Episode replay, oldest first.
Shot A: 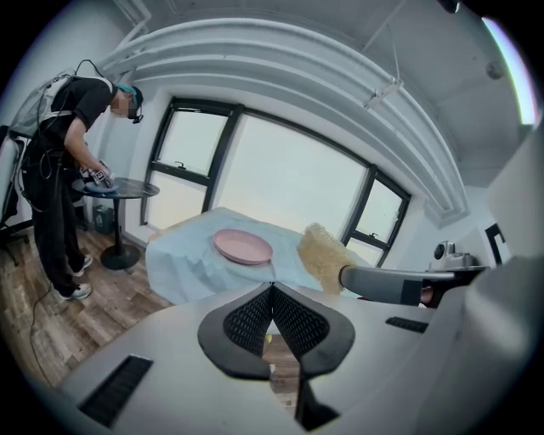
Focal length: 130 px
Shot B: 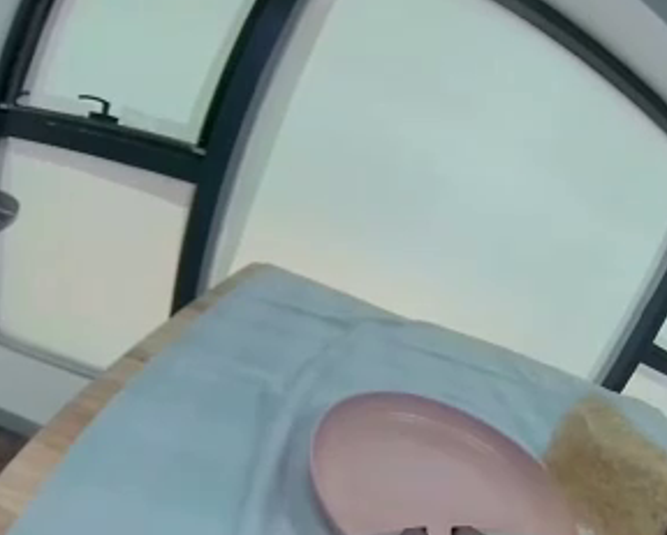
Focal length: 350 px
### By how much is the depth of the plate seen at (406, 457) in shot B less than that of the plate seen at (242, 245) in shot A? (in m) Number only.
0.24

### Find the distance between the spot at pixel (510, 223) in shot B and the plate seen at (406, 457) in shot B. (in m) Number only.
0.98

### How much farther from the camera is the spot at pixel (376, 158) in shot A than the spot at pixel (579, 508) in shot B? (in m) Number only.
0.97

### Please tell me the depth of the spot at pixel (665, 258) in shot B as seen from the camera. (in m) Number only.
1.01

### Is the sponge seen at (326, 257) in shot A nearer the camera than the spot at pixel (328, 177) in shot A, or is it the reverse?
sponge seen at (326, 257) in shot A

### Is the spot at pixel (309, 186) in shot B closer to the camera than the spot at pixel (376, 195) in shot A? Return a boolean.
True

